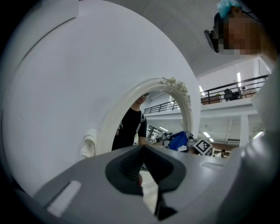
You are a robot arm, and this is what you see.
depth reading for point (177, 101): 41 centimetres
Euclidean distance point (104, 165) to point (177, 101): 47 centimetres
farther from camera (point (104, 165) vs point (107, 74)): Point (107, 74)
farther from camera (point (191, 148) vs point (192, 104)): Point (192, 104)
